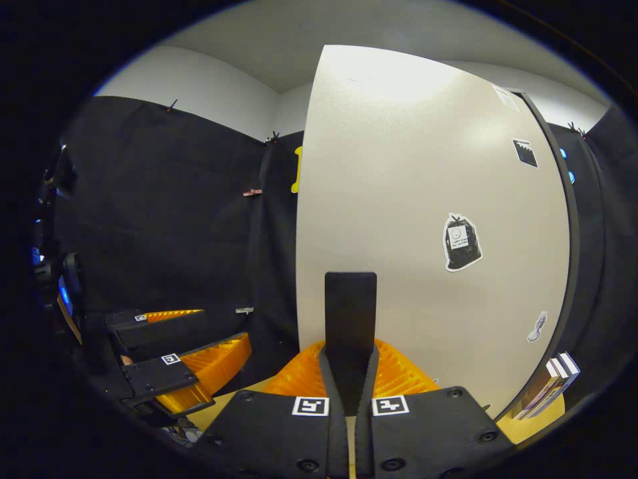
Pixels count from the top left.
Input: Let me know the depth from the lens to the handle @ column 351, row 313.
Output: Somewhere near 12.4 cm.
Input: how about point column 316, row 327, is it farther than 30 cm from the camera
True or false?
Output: false
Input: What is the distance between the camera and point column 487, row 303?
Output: 12.9 cm, roughly.
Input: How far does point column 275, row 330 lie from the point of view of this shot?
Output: 99.6 cm, roughly.
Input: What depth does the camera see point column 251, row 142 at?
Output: 132.3 cm.
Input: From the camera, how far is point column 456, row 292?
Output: Depth: 13.7 cm.
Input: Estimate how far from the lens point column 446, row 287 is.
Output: 13.9 cm, roughly.
